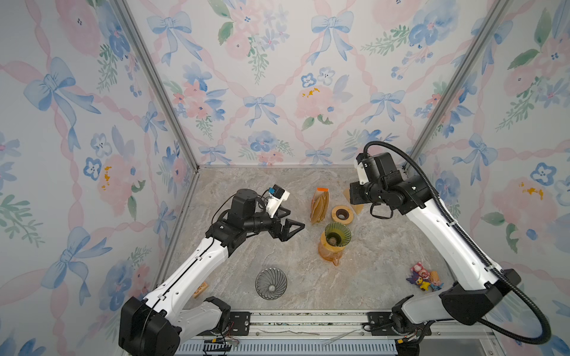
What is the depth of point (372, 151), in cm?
121.4
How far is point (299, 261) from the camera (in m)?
0.900
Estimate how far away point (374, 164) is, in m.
0.541
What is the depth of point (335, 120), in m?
1.075
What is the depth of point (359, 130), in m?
1.119
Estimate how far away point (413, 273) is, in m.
0.859
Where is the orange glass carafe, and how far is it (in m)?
(335, 256), 0.919 m
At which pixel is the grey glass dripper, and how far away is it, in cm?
(270, 281), 81.8 cm
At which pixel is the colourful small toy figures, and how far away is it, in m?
(420, 276), 0.838 m
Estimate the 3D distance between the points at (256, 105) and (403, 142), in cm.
78.7
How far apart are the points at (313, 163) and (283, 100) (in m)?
0.423
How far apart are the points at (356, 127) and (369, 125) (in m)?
0.062
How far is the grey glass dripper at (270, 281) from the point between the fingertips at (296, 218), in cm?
27.6
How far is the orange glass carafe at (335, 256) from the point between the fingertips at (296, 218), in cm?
31.5
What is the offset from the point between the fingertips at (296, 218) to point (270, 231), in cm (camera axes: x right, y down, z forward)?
-8.0, 3.2, -5.8
